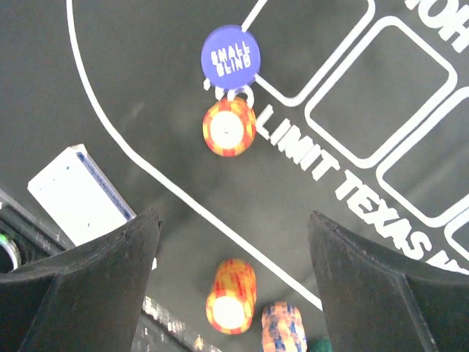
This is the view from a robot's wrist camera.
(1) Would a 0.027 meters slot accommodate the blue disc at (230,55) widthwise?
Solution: no
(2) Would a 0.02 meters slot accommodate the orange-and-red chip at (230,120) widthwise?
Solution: no
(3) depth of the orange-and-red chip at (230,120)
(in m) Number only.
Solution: 0.228
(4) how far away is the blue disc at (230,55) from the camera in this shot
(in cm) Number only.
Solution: 22.7
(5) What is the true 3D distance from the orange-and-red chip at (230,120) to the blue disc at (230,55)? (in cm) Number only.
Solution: 5.2
